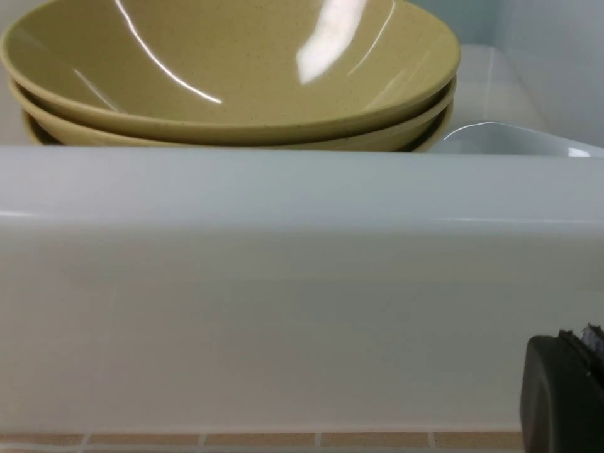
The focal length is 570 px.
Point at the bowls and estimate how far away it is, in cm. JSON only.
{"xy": [229, 68], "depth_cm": 36.7}
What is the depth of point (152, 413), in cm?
22.5
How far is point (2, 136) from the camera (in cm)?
28.1
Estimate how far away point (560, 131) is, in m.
0.44
